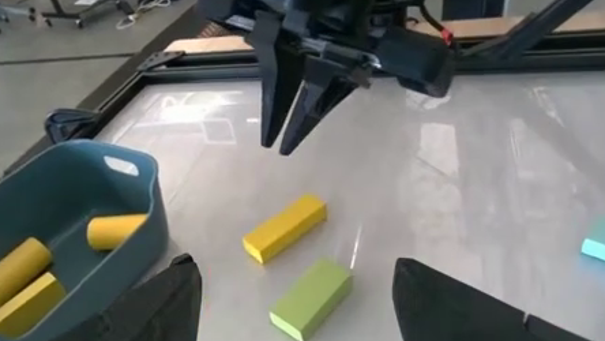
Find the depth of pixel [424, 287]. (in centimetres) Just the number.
9.1

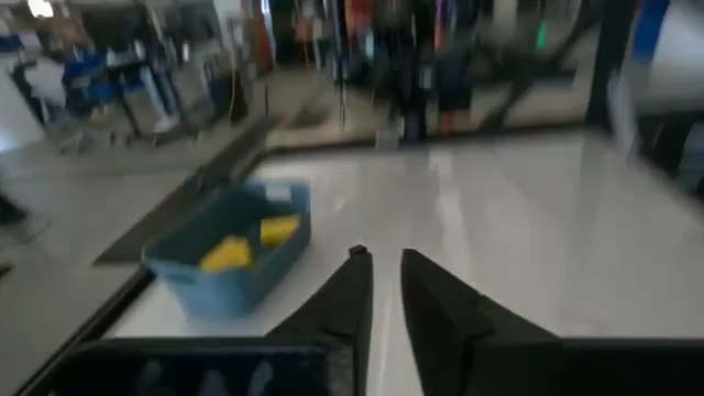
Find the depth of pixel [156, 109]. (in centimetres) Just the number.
451.3

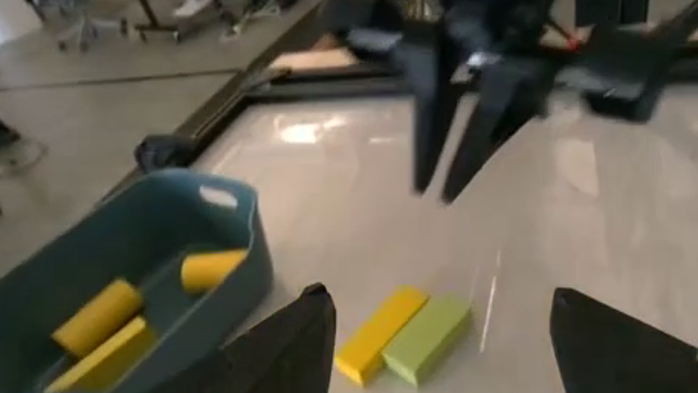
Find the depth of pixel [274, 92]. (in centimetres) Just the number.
71.9

